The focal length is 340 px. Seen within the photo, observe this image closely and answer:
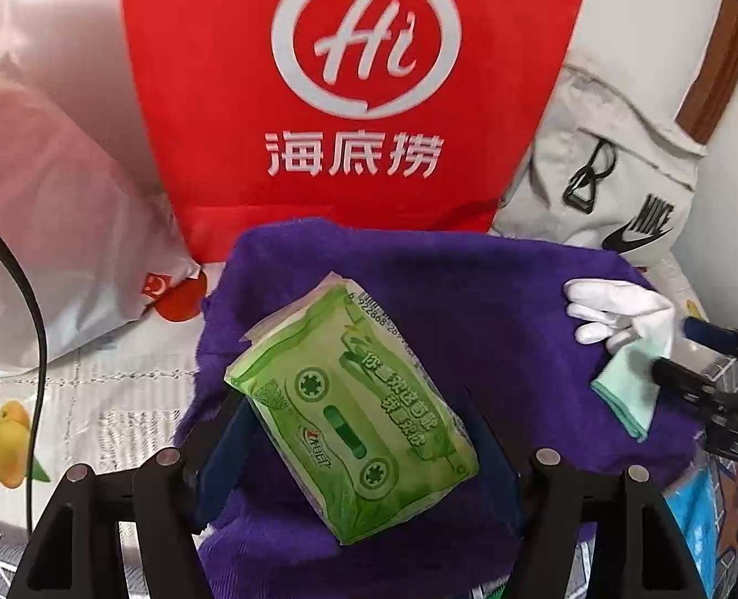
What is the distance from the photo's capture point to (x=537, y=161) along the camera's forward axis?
0.746ft

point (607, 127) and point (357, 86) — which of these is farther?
point (607, 127)

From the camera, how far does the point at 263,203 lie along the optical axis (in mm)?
191

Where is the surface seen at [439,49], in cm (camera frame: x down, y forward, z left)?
(-11.7, 12.5, -3.4)

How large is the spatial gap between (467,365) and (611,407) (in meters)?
0.130

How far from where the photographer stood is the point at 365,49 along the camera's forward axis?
0.122 m

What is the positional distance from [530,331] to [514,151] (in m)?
0.129

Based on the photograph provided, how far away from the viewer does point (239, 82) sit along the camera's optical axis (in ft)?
0.411

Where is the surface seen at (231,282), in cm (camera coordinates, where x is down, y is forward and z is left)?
(-1.0, 18.0, 7.7)

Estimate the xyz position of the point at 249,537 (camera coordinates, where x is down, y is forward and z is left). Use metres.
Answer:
(0.093, 0.102, 0.046)

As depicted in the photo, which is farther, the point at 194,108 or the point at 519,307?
the point at 519,307

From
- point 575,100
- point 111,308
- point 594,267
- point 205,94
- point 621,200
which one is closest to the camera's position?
point 205,94

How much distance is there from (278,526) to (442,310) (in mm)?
170

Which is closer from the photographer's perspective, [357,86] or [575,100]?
[357,86]

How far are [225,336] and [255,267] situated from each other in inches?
1.96

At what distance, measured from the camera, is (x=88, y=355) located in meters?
0.169

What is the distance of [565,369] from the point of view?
217mm

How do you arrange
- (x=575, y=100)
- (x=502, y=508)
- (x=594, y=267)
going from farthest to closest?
(x=594, y=267)
(x=575, y=100)
(x=502, y=508)

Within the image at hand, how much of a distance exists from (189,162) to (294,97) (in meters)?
0.070

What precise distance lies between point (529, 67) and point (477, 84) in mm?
34

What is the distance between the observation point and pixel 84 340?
0.154 metres

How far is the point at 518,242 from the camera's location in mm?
241

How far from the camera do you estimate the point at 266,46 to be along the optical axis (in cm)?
11.3
